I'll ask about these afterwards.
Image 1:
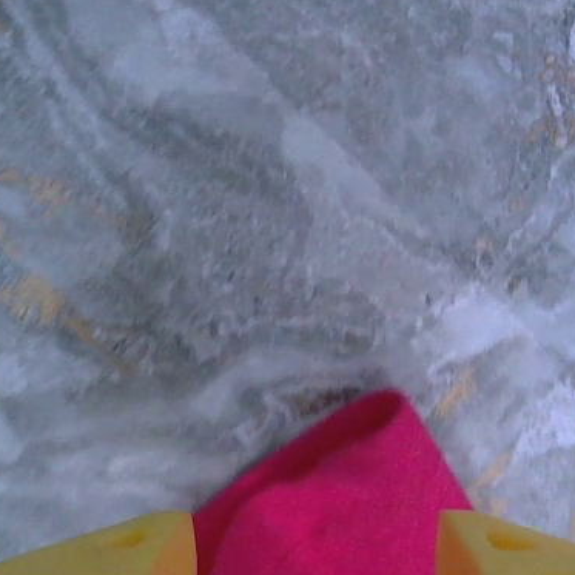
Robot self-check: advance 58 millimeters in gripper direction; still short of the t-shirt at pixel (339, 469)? no
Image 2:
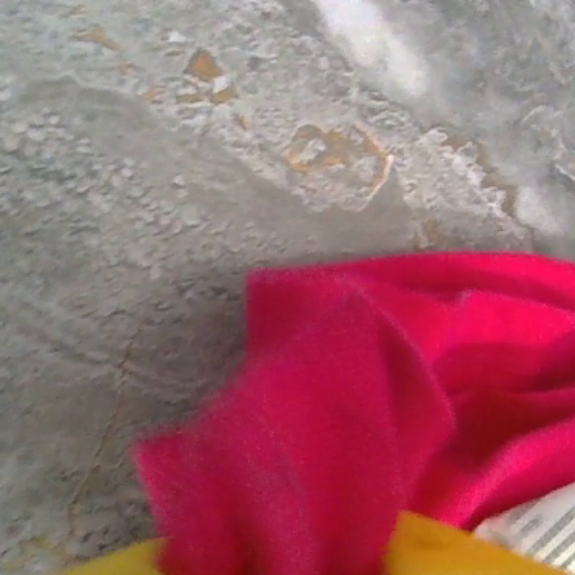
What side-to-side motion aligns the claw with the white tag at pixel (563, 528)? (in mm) right by 44 millimeters
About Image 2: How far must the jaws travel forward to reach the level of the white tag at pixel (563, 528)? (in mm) 12 millimeters
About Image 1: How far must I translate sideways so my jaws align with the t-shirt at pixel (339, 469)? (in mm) right by 5 millimeters
